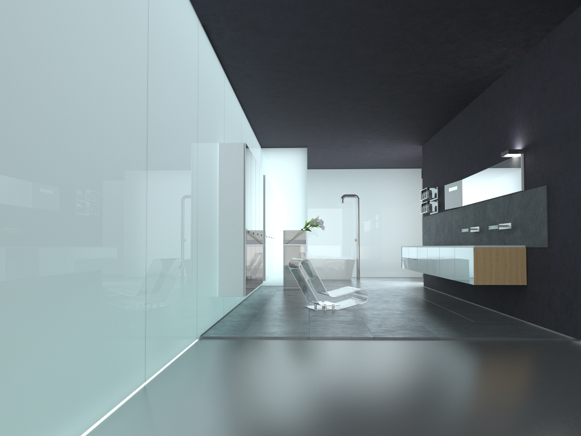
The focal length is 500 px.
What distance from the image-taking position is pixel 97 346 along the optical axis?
10.2 feet

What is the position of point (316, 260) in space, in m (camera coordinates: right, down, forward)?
(0.84, 1.01, 16.28)

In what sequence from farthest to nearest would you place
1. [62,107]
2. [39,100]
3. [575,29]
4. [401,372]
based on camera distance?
1. [575,29]
2. [401,372]
3. [62,107]
4. [39,100]

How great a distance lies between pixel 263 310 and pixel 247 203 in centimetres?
200

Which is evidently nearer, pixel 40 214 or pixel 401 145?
pixel 40 214

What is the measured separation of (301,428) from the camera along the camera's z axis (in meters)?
3.01

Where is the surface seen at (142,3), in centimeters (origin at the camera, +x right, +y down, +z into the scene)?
(-117, -178, 397)

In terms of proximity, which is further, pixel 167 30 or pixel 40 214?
pixel 167 30

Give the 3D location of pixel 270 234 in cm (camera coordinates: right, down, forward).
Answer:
(-47, 14, 1203)

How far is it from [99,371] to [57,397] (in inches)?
20.5

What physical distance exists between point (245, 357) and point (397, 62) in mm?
4894

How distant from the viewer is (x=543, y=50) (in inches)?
259

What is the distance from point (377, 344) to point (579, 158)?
3127 mm

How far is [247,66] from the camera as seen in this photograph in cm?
757

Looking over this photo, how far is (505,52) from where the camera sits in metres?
7.05

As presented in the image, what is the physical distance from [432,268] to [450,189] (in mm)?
2022

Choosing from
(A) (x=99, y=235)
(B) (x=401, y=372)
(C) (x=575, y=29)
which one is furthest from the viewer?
(C) (x=575, y=29)

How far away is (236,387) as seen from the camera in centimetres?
390

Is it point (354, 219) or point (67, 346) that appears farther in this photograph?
point (354, 219)

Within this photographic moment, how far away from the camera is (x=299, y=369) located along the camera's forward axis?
4.48m

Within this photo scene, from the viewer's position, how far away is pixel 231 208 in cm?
724

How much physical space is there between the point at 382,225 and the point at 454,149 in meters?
6.97

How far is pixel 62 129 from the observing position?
8.76 feet
